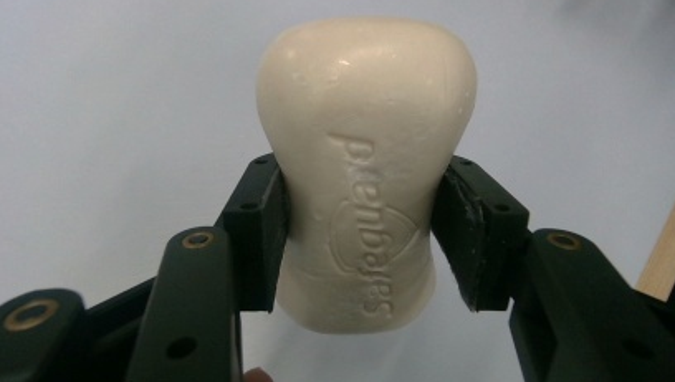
Please report the distance between the lens and the spot at (42,179). In meters, please. Round it. Answer: 0.17m
Determine whether the spot at (348,100) is positioned farther from the camera than the spot at (234,37). Answer yes or no. Answer: no
the depth at the spot at (214,57) in meters? Round it. Answer: 0.19m
Along the viewing direction, how far away is the spot at (225,43) in meters? Round it. Answer: 0.19m
Estimate how far from the lens the spot at (196,171) is. In meters, please. Round it. Answer: 0.17m
Where along the depth axis is the spot at (255,151), counting from the camera in meters? Round it. Answer: 0.18m
How much is the distance from the spot at (348,100) to the spot at (214,57) in meters? Round it. Answer: 0.14m
